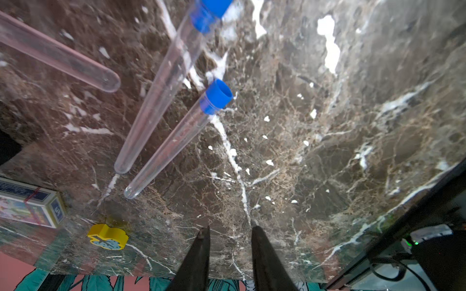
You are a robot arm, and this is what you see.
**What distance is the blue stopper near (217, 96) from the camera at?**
Depth: 4.2 in.

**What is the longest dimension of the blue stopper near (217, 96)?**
It's 0.9 in long.

